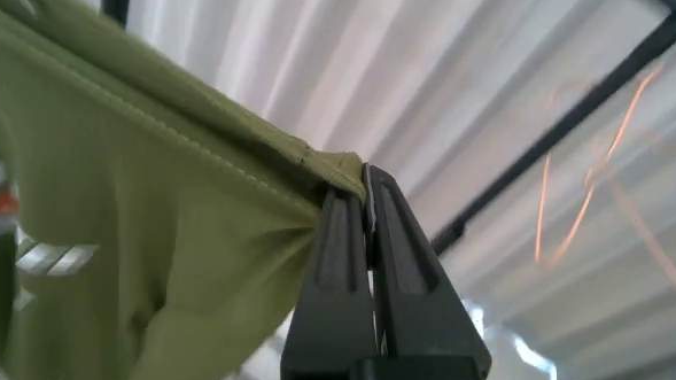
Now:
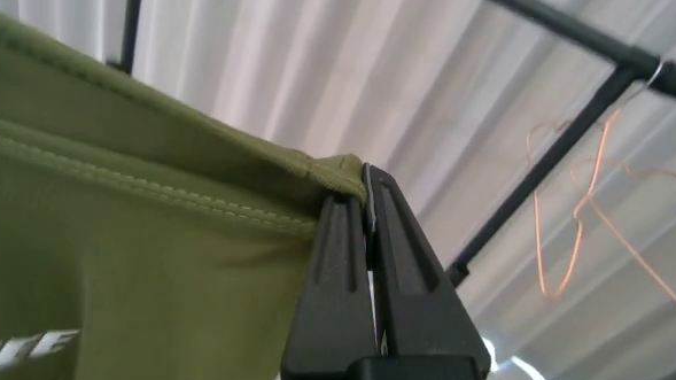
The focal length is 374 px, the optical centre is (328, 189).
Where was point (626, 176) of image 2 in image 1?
[650, 154]
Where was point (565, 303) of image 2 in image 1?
[563, 279]
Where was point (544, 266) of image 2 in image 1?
[548, 240]
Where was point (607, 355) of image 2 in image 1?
[598, 333]
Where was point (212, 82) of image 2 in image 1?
[225, 18]
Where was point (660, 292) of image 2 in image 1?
[664, 277]
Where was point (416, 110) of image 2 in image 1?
[435, 65]
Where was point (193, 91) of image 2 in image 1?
[204, 27]
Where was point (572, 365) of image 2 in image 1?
[561, 338]
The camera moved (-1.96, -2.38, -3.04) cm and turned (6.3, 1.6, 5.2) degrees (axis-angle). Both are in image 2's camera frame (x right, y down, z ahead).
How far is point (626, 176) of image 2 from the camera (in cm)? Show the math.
In image 1: (650, 154)
Lens distortion: too large to triangulate
Estimated depth ≈ 108.9 cm
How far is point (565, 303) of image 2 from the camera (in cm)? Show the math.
In image 1: (563, 279)
Lens distortion: small
Without the rotation = (563, 279) rotated by (-6.3, -1.6, -5.2) degrees = (564, 300)
Parallax in y = 300 - 303 = -3 px, too small to triangulate
Estimated depth ≈ 133.1 cm
